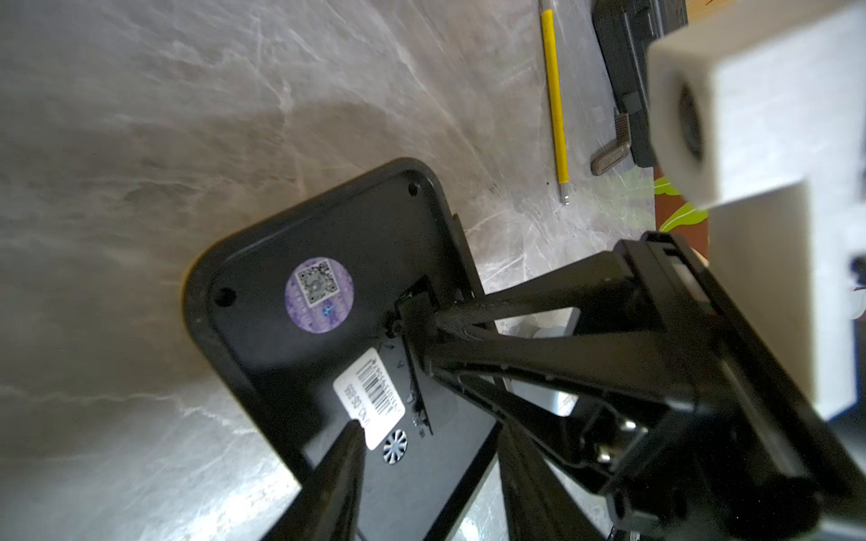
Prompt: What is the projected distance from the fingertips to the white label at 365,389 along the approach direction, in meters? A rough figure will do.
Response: 0.02

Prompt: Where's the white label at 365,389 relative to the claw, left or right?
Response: left

